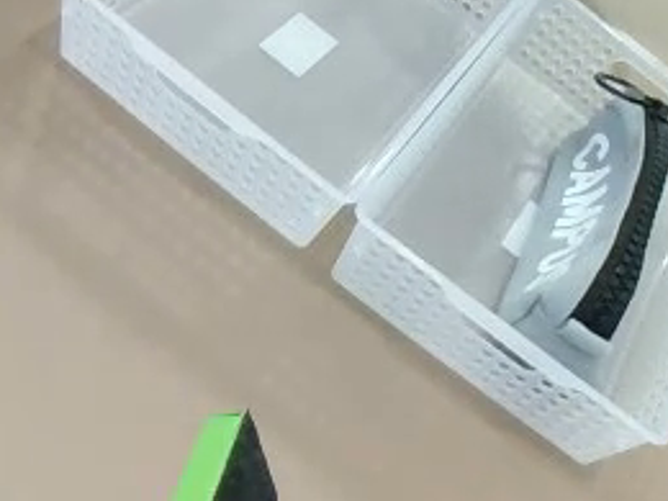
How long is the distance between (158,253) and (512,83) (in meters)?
0.315

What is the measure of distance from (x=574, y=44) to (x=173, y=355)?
1.240 feet

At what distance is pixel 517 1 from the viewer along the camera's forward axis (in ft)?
2.029

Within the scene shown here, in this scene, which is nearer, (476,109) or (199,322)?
(199,322)

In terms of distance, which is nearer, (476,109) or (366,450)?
(366,450)

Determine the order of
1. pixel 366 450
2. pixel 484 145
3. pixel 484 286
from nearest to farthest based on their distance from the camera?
pixel 366 450, pixel 484 286, pixel 484 145

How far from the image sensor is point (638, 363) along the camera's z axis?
56.3 centimetres

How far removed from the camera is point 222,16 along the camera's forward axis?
61.0 cm

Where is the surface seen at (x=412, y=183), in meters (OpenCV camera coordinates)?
(0.050, -0.043, 0.599)

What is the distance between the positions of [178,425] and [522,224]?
276mm

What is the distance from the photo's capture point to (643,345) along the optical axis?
1.897ft

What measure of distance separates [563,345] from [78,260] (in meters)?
0.272

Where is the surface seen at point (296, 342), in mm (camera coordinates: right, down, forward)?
(-21, 52, 517)

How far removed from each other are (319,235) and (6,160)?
7.43 inches

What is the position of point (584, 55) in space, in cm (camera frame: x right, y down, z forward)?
(18.5, -14.4, 66.4)

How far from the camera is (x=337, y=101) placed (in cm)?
61.2

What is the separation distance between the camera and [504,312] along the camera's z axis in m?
0.564

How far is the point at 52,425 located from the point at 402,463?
0.615 ft

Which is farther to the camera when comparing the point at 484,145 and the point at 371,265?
the point at 484,145

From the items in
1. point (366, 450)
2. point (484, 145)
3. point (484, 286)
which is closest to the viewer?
point (366, 450)

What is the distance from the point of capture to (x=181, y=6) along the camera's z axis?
60.1cm

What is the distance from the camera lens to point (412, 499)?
495 mm

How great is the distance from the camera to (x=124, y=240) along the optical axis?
1.669ft
